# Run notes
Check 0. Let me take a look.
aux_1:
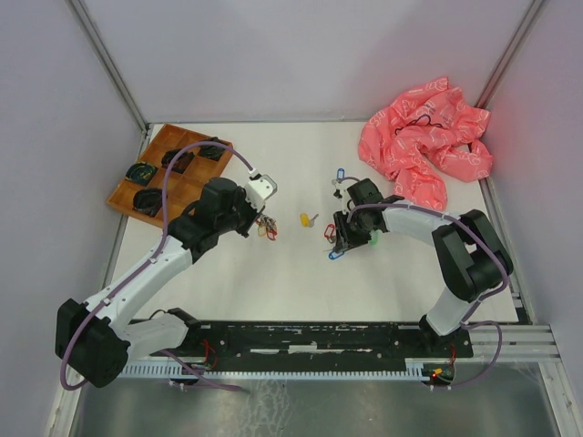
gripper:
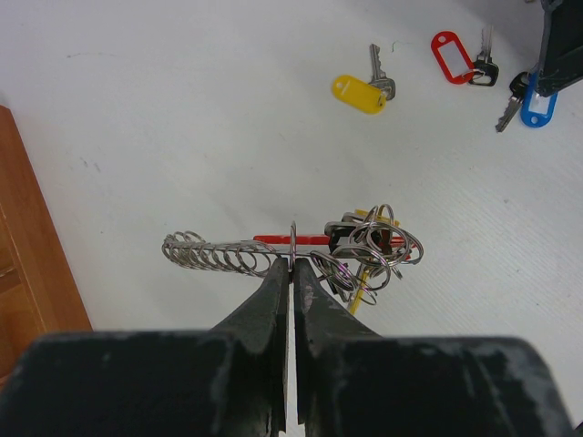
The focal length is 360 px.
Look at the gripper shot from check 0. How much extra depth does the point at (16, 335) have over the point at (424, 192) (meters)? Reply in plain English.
From the camera, the point at (16, 335) is more distant than the point at (424, 192) by 0.05m.
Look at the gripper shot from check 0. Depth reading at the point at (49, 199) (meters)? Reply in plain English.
Relative to the camera, the point at (49, 199) sits at a depth of 0.35m.
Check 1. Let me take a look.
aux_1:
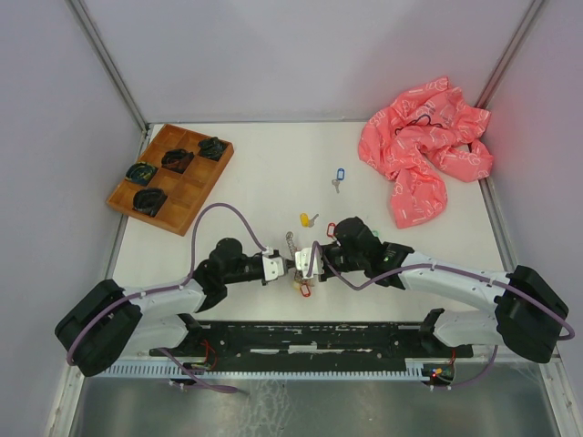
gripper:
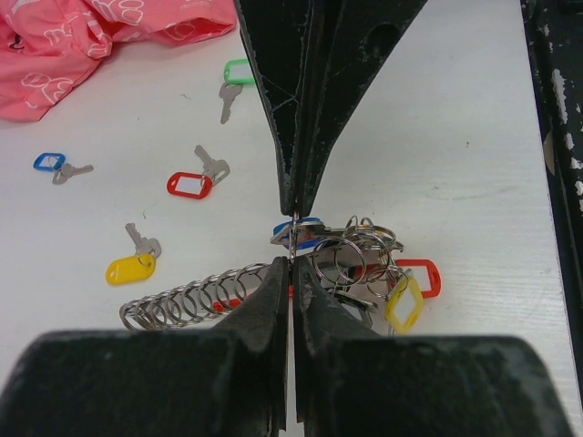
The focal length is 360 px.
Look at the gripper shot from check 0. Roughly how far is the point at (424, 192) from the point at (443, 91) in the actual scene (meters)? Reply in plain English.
Straight-line distance, the point at (424, 192) to the point at (443, 91): 0.09m.
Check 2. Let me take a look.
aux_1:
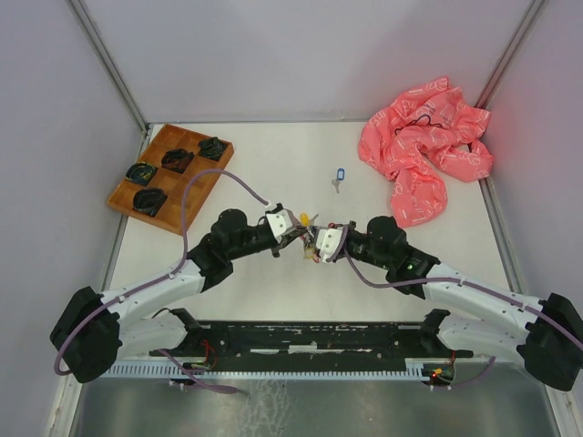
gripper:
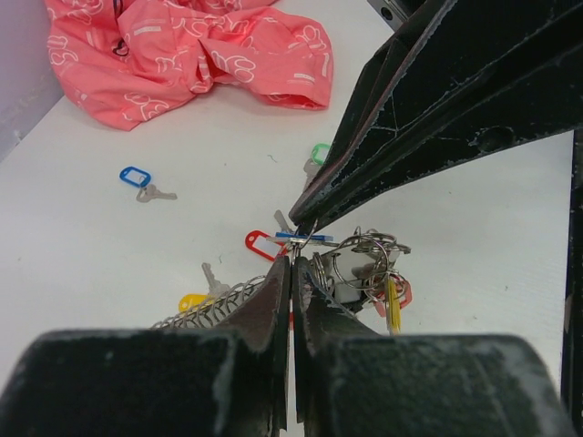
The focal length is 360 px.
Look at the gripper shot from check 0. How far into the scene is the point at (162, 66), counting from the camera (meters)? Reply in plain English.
From where the picture was taken, the point at (162, 66) is about 0.34m away.
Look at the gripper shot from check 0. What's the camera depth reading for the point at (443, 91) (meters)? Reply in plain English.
The point at (443, 91) is at a depth of 0.29m.
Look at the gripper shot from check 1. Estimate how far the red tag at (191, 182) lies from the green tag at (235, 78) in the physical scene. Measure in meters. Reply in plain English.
The actual distance between the green tag at (235, 78) and the red tag at (191, 182) is close to 0.11m.
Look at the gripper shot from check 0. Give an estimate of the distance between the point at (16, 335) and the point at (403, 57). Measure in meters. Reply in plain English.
The Euclidean distance from the point at (16, 335) to the point at (403, 57) measures 0.44m.
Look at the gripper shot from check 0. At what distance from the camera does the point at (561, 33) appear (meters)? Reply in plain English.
The photo places the point at (561, 33) at a depth of 0.22m.
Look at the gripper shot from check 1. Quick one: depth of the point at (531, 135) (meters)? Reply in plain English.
The point at (531, 135) lies at roughly 0.23m from the camera.
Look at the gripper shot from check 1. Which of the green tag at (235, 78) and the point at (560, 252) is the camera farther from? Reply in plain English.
Measured from the camera, the farther of the green tag at (235, 78) and the point at (560, 252) is the green tag at (235, 78).
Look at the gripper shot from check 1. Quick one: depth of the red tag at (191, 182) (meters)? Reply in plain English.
The distance between the camera and the red tag at (191, 182) comes out to 0.31m.
